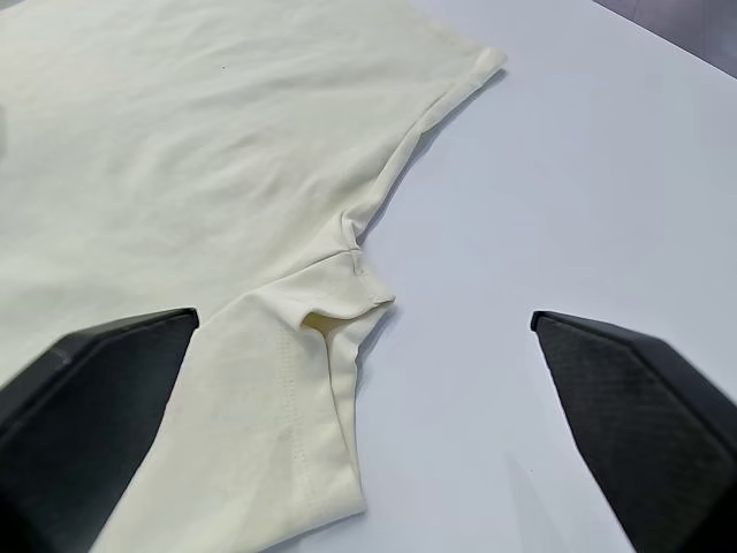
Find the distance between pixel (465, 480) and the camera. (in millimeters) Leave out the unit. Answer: 165
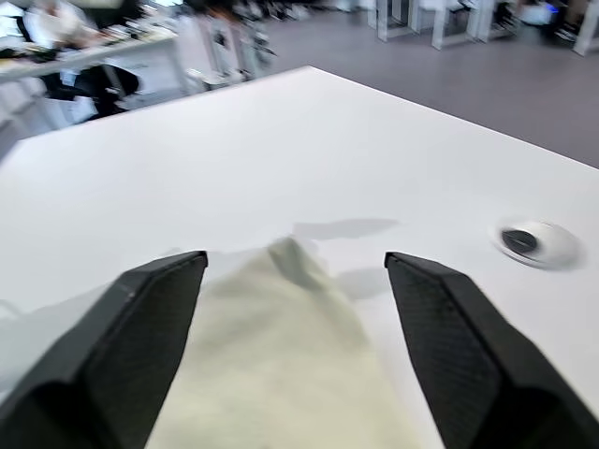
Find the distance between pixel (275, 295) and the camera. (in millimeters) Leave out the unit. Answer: 219
